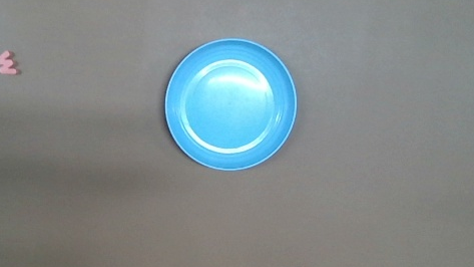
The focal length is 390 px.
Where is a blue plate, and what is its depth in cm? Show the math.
Position in the image: (230, 95)
Edge pixels: (184, 151), (276, 58)
Size in pixels = sqrt((276 - 184)**2 + (151 - 58)**2) = 131 px
Real size ~ 19.7 cm
Depth = focal length * real size / size in pixels = 390 * 19.7 / 131 = 58.6 cm
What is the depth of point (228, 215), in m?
0.628
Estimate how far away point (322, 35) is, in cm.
58.9
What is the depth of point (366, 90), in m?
0.602
